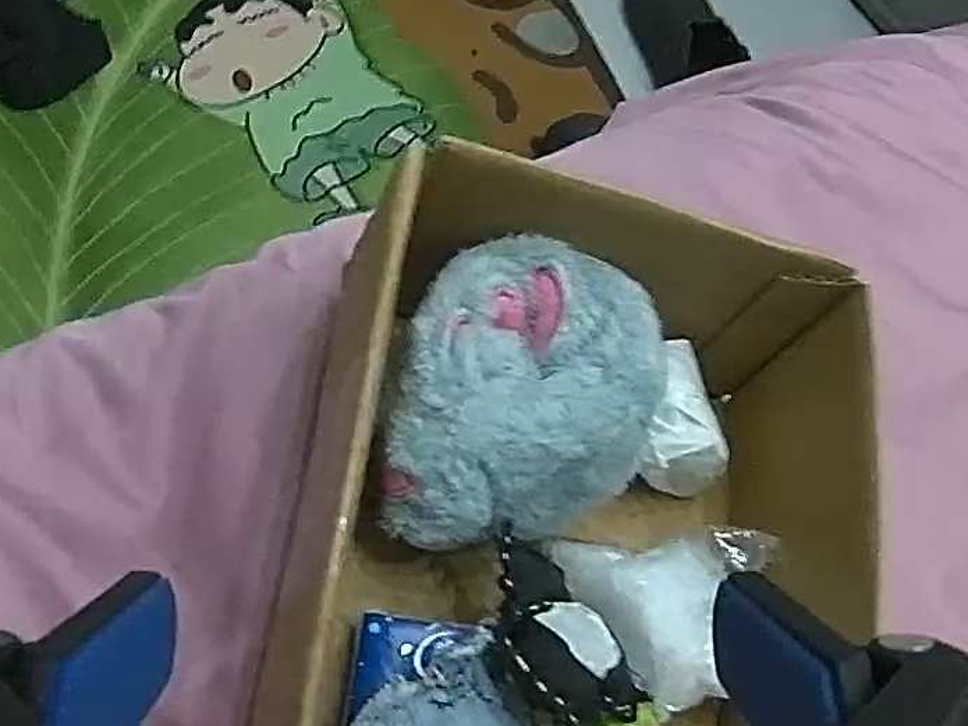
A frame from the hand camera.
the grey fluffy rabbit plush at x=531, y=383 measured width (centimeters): 7.2
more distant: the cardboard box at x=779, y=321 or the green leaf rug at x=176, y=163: green leaf rug
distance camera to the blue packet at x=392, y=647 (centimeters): 27.3
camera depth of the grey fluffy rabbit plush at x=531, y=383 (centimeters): 29.2
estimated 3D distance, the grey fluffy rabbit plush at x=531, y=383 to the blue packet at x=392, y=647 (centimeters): 8.3
